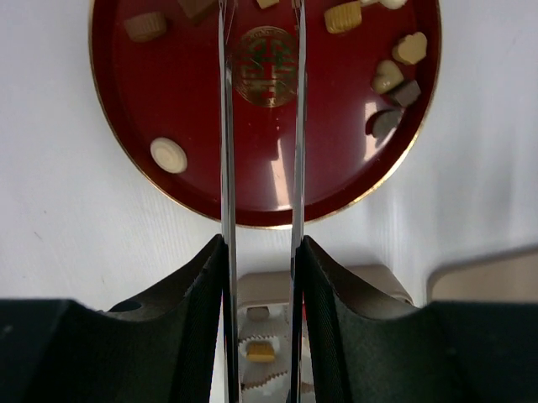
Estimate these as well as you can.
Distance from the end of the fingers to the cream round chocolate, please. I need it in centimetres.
Approximately 19.7 cm.

